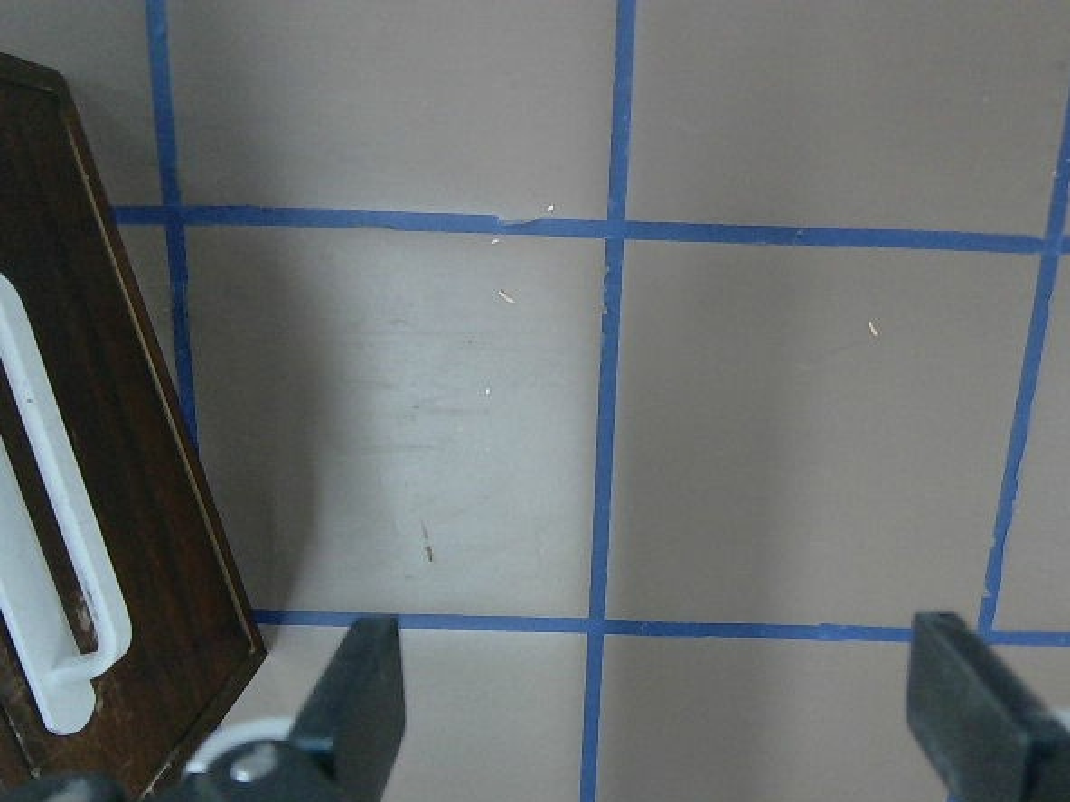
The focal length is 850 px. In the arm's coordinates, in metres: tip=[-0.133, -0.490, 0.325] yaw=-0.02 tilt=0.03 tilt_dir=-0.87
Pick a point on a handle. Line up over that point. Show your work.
Handle: at (58, 672)
Where the gripper would land: (614, 367)
Error right in the image ≈ -0.218 m
Error up in the image ≈ -0.087 m
Image right, in the arm's axes = (cos(yaw), sin(yaw)) = (cos(-0.02), sin(-0.02)) = (1.000, -0.020)
Image up, in the arm's axes = (-sin(yaw), cos(yaw)) = (0.020, 1.000)
Move = error right × image right + error up × image up = -0.218 × (1.000, -0.020) + (-0.087) × (0.020, 1.000) = (-0.220, -0.083) m
New position = tip + move = (-0.133, -0.490) + (-0.220, -0.083) = (-0.353, -0.573) m
Length of the move = √((-0.220)² + (-0.083)²) = 0.235 m
Already lined up (within 0.02 m)? 0.235 ≥ 0.02, so no
